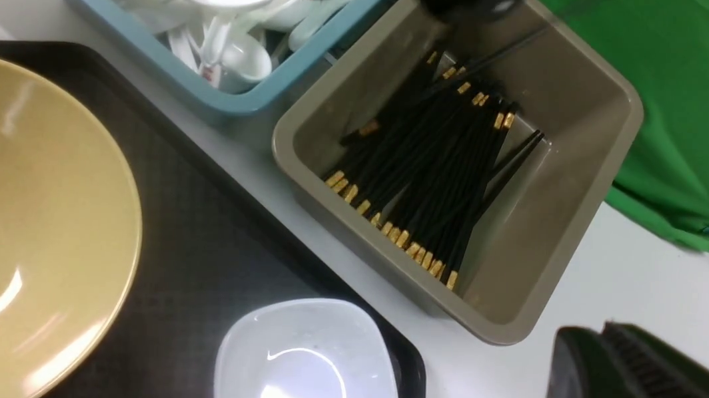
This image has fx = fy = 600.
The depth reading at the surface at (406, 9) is 47.8 centimetres.
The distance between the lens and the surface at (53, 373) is 33.3 centimetres.
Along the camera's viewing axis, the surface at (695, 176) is 55.9 centimetres out.
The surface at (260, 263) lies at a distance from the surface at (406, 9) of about 22.8 centimetres.
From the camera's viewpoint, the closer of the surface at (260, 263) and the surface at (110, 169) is the surface at (110, 169).
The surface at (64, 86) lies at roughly 45.8 centimetres from the camera.
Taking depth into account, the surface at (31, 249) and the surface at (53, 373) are 9.6 centimetres apart.
